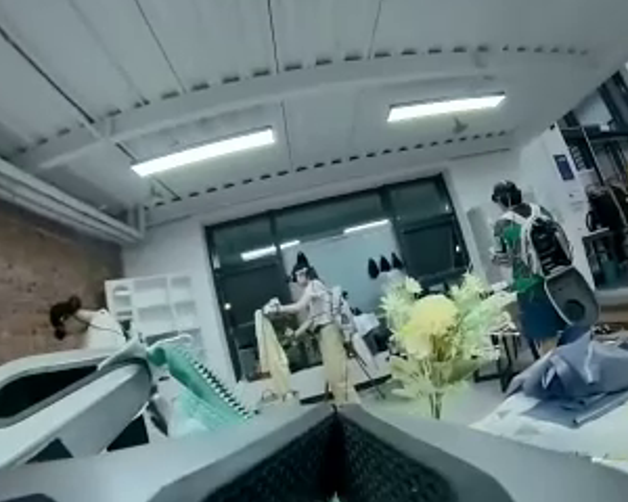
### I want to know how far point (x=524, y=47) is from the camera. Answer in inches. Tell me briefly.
Point (x=524, y=47) appears at a camera distance of 88.6 inches.

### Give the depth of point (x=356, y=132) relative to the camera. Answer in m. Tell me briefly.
The camera is separated from point (x=356, y=132) by 3.404 metres.

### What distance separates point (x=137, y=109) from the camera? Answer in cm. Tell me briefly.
The range from the camera to point (x=137, y=109) is 217.4 centimetres.

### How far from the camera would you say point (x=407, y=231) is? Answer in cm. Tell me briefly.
The estimated depth of point (x=407, y=231) from the camera is 410.5 centimetres.

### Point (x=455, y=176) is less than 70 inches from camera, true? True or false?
false

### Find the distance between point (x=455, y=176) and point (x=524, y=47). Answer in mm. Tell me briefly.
In the real scene, point (x=455, y=176) and point (x=524, y=47) are separated by 1944 millimetres, point to point.

